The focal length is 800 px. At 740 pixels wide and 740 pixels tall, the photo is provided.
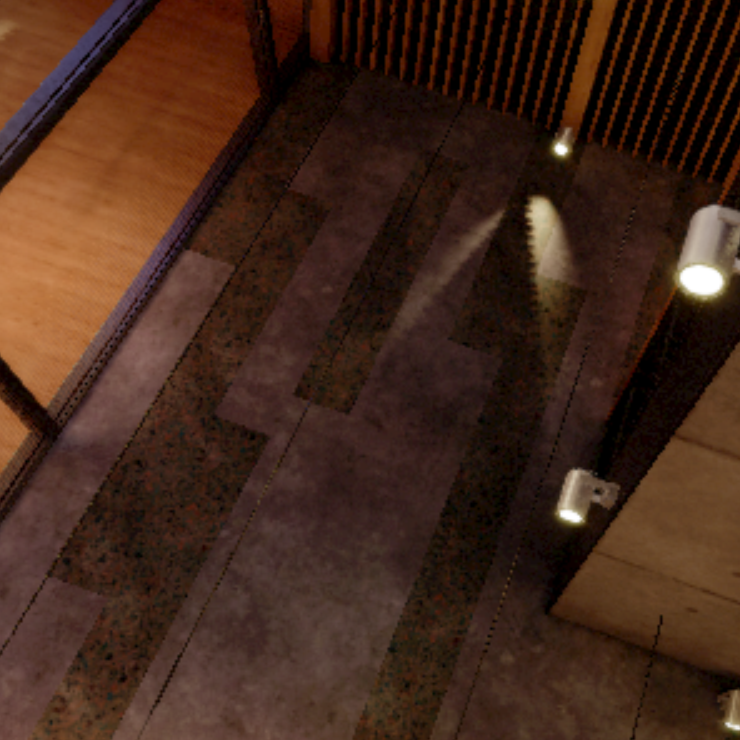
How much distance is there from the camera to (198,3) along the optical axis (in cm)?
924

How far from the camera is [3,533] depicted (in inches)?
245

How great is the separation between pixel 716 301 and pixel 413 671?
3.59 meters

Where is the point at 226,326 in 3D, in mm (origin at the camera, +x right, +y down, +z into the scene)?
(-1169, -330, 7117)

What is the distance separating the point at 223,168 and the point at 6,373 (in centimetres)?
307

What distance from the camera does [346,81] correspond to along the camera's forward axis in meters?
8.64

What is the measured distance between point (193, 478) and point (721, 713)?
14.2 feet

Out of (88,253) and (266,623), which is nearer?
(266,623)

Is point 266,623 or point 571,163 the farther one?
point 571,163

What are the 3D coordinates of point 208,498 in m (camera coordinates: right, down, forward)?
(-1.20, 1.02, 6.30)

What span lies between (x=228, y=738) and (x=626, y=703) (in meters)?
2.78

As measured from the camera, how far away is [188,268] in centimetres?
744

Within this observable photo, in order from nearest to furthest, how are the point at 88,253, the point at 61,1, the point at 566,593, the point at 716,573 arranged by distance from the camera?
the point at 716,573, the point at 566,593, the point at 88,253, the point at 61,1

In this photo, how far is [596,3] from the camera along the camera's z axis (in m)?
7.32

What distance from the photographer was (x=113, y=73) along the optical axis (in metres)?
8.70

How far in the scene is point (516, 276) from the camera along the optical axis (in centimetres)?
734

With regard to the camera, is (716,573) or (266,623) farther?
(266,623)

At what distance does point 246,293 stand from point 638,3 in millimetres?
4450

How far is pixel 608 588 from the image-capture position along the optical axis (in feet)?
15.8

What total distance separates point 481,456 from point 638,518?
2579 mm

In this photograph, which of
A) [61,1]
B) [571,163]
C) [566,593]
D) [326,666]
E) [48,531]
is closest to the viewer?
[566,593]

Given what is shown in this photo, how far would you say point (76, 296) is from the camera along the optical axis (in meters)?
7.30

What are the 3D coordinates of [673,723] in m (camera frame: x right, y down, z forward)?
(2.18, 2.54, 5.26)
